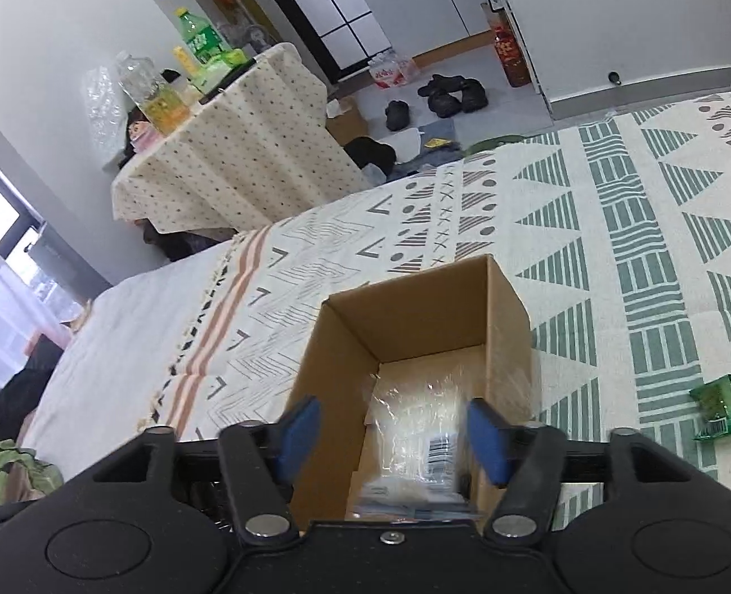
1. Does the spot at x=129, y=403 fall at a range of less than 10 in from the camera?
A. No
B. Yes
A
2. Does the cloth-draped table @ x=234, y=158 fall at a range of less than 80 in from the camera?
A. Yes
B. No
A
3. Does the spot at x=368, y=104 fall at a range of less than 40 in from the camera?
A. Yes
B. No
B
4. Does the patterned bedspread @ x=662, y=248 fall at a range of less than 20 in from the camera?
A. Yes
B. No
A
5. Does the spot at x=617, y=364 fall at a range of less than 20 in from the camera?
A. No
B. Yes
B
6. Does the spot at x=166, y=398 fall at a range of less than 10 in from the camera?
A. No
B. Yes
A
